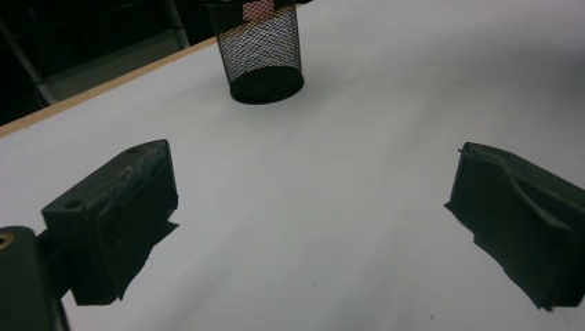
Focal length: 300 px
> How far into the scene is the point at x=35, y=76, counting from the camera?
Approx. 50 inches
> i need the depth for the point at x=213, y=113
Approx. 12 inches
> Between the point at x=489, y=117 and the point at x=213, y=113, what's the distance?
Approx. 10 inches
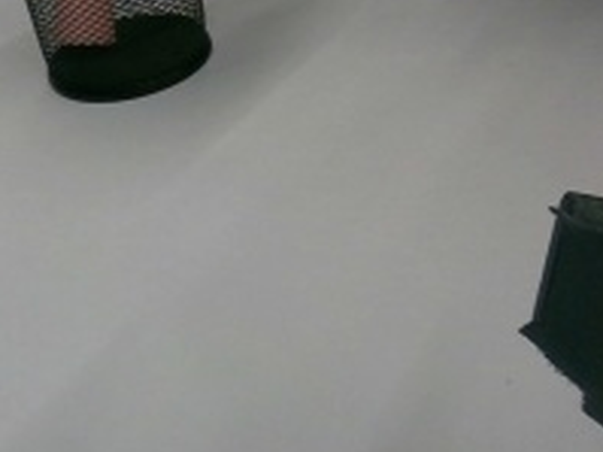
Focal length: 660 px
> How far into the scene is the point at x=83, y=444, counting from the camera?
Approx. 6 inches
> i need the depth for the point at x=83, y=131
Approx. 11 inches
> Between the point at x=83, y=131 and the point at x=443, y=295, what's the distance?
Approx. 7 inches
